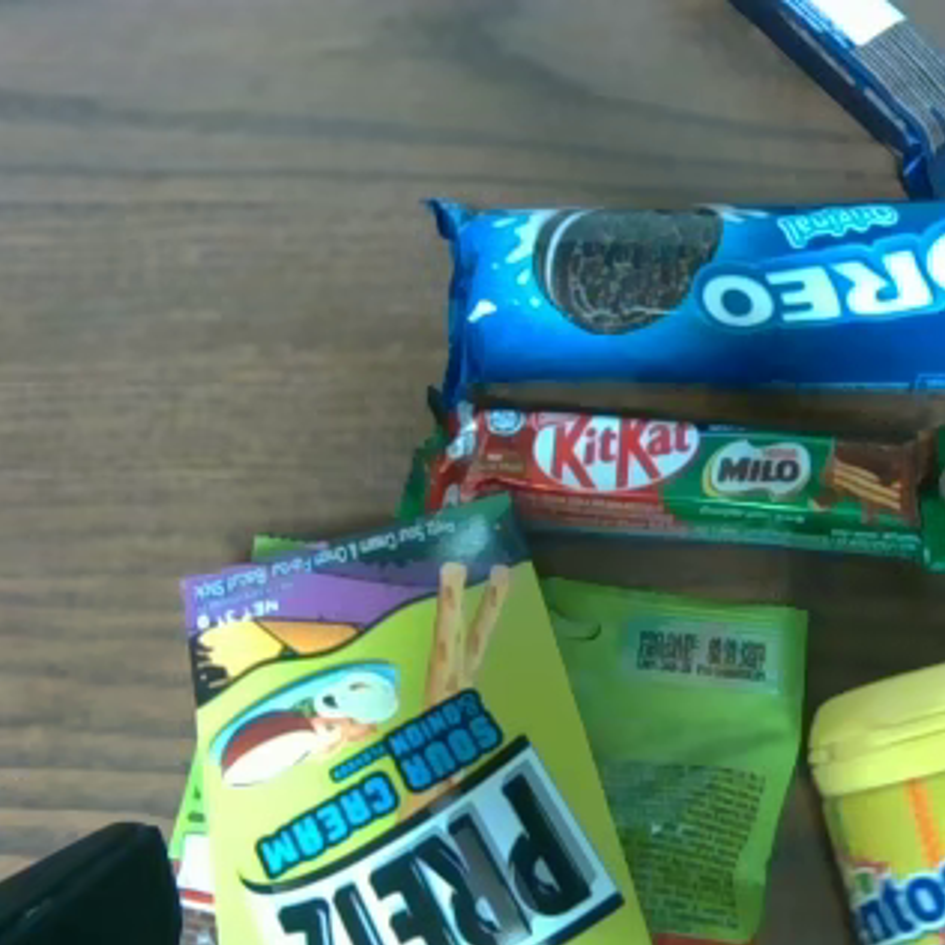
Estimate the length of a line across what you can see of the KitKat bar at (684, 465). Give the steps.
Real size: about 2.8 cm
Edges: (681, 536), (687, 422)
Apparent size = sqrt((687 - 681)^2 + (536 - 422)^2) = 114 px
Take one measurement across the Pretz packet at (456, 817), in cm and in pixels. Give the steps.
Real size: about 7.8 cm
Edges: (213, 880), (596, 781)
Apparent size = sqrt((596 - 213)^2 + (880 - 781)^2) = 396 px
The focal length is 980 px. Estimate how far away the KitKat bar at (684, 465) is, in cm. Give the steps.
Depth = focal length * real size / apparent size = 980 * 2.8 / 114 = 24.1 cm
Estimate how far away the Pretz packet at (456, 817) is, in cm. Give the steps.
Depth = focal length * real size / apparent size = 980 * 7.8 / 396 = 19.3 cm
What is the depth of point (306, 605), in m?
0.220
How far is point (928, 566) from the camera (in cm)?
24.7
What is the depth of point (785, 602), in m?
0.252
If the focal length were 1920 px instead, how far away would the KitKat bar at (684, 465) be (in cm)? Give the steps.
Depth = focal length * real size / apparent size = 1920 * 2.8 / 114 = 47.2 cm
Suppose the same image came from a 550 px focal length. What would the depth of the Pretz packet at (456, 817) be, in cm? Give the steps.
Depth = focal length * real size / apparent size = 550 * 7.8 / 396 = 10.8 cm
